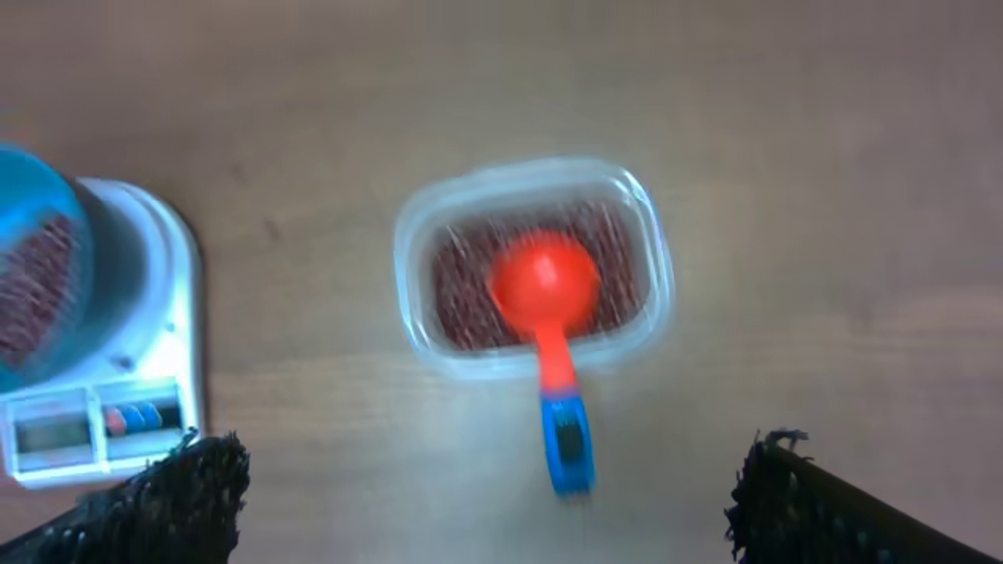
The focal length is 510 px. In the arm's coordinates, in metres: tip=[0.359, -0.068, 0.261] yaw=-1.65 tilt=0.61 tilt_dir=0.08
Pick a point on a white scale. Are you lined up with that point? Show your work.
White scale: at (99, 420)
Going straight down, the gripper lands at: (536, 401)
Offset right in the picture ≈ -0.328 m
Offset up in the picture ≈ -0.024 m
Picture right, in the arm's axes = (cos(yaw), sin(yaw)) = (cos(-1.65), sin(-1.65)) = (-0.079, -0.997)
Picture up, in the arm's axes = (-sin(yaw), cos(yaw)) = (0.997, -0.079)
Move = offset right · picture right + offset up · picture up = -0.328 · (-0.079, -0.997) + (-0.024) · (0.997, -0.079) = (0.002, 0.329) m
Goal = tip + move = (0.359, -0.068) + (0.002, 0.329) = (0.361, 0.261) m
Distance to move = √(0.002² + 0.329²) = 0.329 m
Lined up (within 0.02 m)? 0.329 ≥ 0.02, so no
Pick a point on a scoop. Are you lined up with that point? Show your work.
Scoop: at (544, 279)
Going straight down, the gripper lands at: (536, 401)
Offset right in the picture ≈ 0.004 m
Offset up in the picture ≈ 0.071 m
Picture right, in the arm's axes = (cos(yaw), sin(yaw)) = (cos(-1.65), sin(-1.65)) = (-0.079, -0.997)
Picture up, in the arm's axes = (-sin(yaw), cos(yaw)) = (0.997, -0.079)
Move = offset right · picture right + offset up · picture up = 0.004 · (-0.079, -0.997) + 0.071 · (0.997, -0.079) = (0.070, -0.010) m
Goal = tip + move = (0.359, -0.068) + (0.070, -0.010) = (0.429, -0.078) m
Distance to move = √(0.070² + (-0.010)²) = 0.071 m
Lined up (within 0.02 m)? 0.071 ≥ 0.02, so no
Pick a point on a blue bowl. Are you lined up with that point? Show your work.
Blue bowl: at (36, 190)
Going straight down, the gripper lands at: (536, 401)
Offset right in the picture ≈ -0.362 m
Offset up in the picture ≈ 0.142 m
Picture right, in the arm's axes = (cos(yaw), sin(yaw)) = (cos(-1.65), sin(-1.65)) = (-0.079, -0.997)
Picture up, in the arm's axes = (-sin(yaw), cos(yaw)) = (0.997, -0.079)
Move = offset right · picture right + offset up · picture up = -0.362 · (-0.079, -0.997) + 0.142 · (0.997, -0.079) = (0.170, 0.350) m
Goal = tip + move = (0.359, -0.068) + (0.170, 0.350) = (0.529, 0.282) m
Distance to move = √(0.170² + 0.350²) = 0.389 m
Lined up (within 0.02 m)? 0.389 ≥ 0.02, so no
